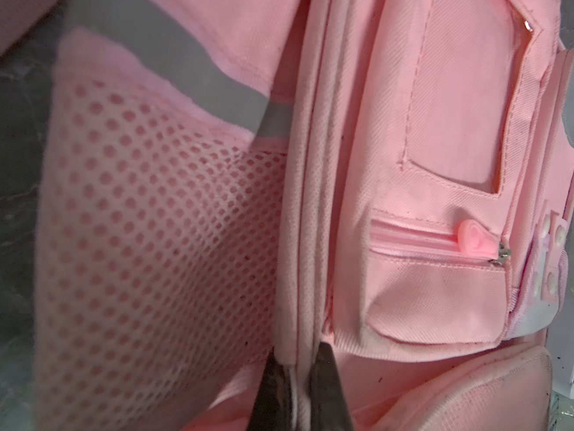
pixel (x=22, y=79) distance to camera (centimetres): 9
the backpack near (x=450, y=108) distance to camera (centimetres): 12
pixel (x=283, y=212) distance to camera (centimetres): 8
pixel (x=300, y=289) distance to camera (centimetres): 8
